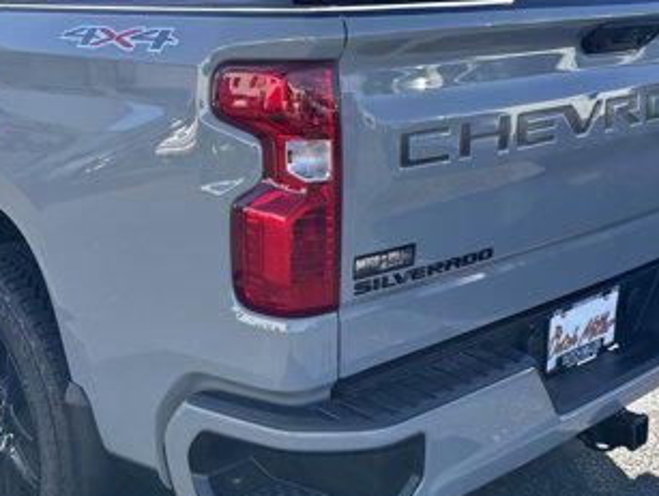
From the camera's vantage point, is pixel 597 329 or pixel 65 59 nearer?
pixel 65 59

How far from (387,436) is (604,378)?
0.89 meters

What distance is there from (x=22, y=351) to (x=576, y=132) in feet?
4.81

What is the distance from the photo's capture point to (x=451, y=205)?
85.8 inches

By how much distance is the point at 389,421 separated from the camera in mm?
2024

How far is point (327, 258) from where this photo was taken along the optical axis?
1972 mm

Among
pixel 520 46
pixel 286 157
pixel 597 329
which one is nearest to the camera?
pixel 286 157

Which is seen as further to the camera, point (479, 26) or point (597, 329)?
point (597, 329)

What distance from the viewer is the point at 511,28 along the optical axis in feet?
7.34

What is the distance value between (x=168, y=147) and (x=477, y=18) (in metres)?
0.72

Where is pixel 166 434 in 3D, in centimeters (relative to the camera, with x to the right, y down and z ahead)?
(-35, 40, 216)

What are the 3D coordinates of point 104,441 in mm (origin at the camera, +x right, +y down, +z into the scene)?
(-534, 456, 2380)

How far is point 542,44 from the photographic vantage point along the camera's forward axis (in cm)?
234

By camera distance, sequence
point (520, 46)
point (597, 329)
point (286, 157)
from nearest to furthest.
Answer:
point (286, 157), point (520, 46), point (597, 329)

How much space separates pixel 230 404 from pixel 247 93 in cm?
63

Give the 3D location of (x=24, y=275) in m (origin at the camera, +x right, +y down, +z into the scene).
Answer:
(-0.80, 0.07, 2.61)

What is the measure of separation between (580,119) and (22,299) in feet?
4.76

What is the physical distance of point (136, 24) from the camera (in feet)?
7.05

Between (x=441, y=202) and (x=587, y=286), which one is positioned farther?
(x=587, y=286)

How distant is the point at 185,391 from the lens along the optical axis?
6.98ft

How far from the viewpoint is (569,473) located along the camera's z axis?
347 cm

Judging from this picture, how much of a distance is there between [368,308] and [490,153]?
0.46 metres

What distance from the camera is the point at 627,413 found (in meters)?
2.92
